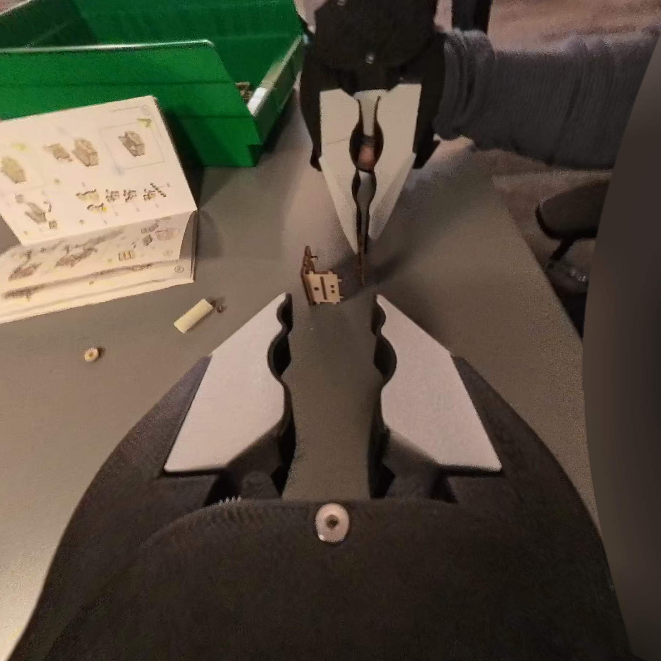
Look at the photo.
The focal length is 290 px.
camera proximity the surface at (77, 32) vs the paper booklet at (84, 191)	the paper booklet at (84, 191)
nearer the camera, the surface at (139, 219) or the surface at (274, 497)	the surface at (274, 497)
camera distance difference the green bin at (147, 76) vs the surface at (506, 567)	7.5 inches
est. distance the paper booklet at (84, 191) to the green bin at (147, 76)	4.3 inches
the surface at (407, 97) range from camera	6.8 inches
